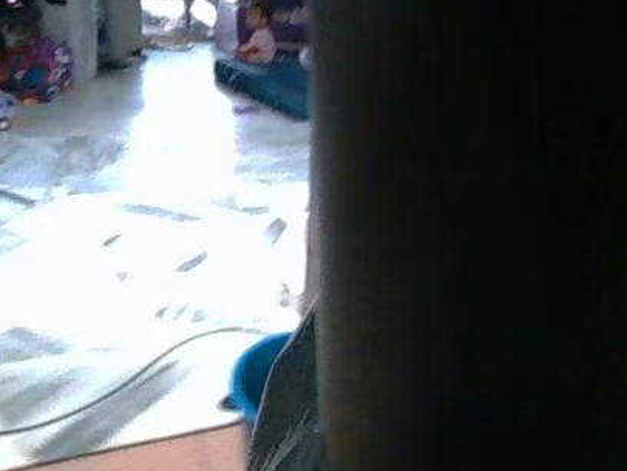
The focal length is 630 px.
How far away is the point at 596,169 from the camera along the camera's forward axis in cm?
5.7

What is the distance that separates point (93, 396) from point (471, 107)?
1358 millimetres

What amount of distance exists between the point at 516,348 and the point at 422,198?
0.019 metres

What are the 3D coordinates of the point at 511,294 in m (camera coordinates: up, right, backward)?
(-0.006, 0.020, -0.064)

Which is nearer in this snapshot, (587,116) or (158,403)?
(587,116)

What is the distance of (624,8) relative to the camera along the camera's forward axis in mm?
54

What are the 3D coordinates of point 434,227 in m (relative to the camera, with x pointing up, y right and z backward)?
(0.001, 0.012, -0.063)

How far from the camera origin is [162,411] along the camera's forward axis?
126.9 centimetres

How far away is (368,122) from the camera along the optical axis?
0.063m

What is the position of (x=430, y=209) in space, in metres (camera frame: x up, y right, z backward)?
(0.003, 0.012, -0.062)

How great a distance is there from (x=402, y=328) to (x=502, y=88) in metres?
0.027

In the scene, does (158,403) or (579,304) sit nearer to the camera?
(579,304)

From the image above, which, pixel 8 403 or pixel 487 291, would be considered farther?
pixel 8 403

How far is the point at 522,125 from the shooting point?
0.058 m

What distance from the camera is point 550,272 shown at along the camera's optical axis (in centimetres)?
6.2

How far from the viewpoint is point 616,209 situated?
58 millimetres

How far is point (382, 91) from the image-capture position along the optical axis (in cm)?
6.2

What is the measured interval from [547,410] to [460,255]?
0.020 m

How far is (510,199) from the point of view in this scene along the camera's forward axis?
0.060m

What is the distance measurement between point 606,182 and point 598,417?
1.01 inches
